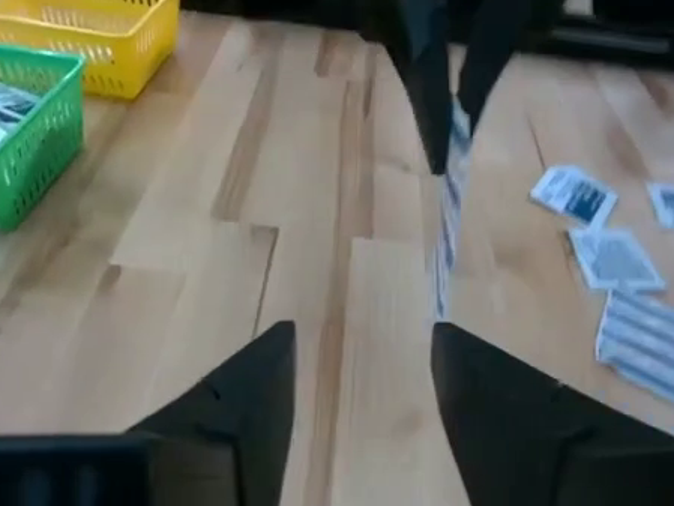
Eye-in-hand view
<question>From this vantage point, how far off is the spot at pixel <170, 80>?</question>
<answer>385 mm</answer>
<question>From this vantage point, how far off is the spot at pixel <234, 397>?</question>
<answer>69 mm</answer>
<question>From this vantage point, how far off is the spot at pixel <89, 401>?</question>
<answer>210 mm</answer>
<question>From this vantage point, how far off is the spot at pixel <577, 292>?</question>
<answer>285 mm</answer>
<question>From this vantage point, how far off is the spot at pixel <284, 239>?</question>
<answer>287 mm</answer>
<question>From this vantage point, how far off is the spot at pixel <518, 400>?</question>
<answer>70 mm</answer>
